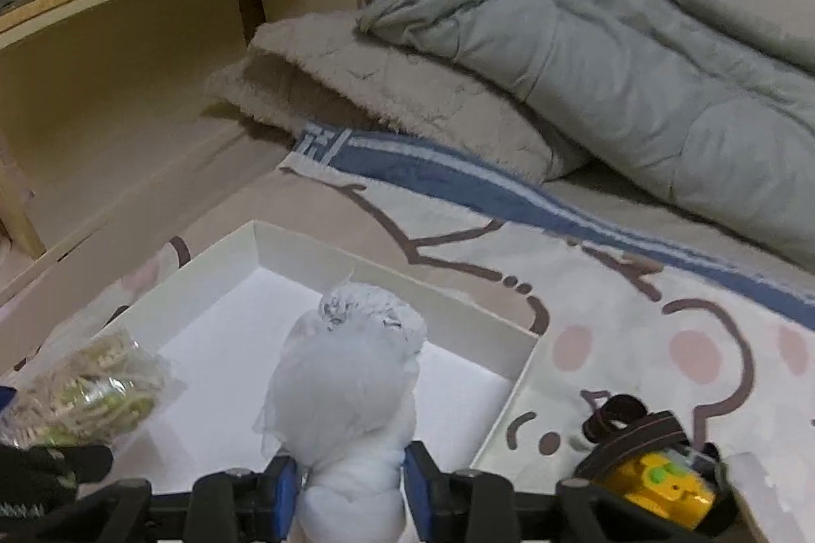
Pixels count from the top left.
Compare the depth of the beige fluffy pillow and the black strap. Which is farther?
beige fluffy pillow
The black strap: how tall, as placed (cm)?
5.4
